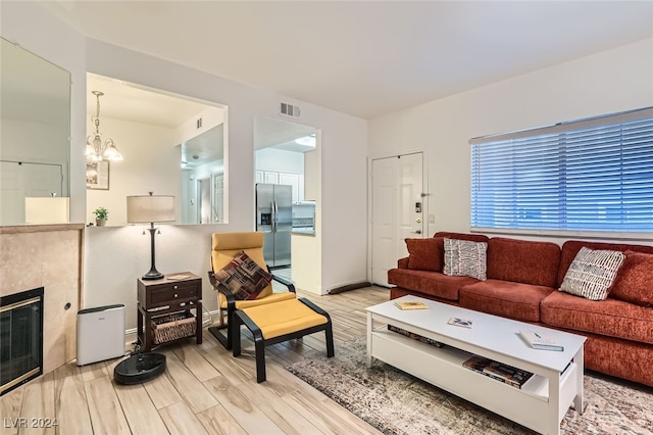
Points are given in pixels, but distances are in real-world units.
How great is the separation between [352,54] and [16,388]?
12.2 feet

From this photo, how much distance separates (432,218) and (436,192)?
36 cm

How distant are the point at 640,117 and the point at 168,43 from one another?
14.2 ft

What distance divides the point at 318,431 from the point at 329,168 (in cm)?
353

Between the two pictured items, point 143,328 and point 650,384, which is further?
point 143,328

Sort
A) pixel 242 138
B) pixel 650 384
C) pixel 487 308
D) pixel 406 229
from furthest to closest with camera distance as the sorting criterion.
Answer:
1. pixel 406 229
2. pixel 242 138
3. pixel 487 308
4. pixel 650 384

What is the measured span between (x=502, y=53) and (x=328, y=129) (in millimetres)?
2366

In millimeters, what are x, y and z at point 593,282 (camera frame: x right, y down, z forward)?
(2141, 520, 2527)

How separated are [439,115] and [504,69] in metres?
0.98

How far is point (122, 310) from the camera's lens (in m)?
2.60

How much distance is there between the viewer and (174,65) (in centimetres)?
321

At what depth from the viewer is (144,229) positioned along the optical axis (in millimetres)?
3088

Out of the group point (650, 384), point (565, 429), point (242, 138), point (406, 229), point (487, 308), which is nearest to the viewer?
point (565, 429)

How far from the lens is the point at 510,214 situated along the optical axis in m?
3.73

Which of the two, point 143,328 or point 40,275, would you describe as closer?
point 40,275

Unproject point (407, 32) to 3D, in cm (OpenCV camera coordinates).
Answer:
(69, -157, 267)

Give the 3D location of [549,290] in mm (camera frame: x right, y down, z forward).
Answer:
(2035, 666, 2875)

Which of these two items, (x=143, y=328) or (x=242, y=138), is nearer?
(x=143, y=328)

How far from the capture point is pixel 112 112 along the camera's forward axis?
4.80 meters

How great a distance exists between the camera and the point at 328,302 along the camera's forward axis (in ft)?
14.0

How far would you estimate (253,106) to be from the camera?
12.6ft

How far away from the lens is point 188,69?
330 centimetres

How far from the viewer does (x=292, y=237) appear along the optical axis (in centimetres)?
527
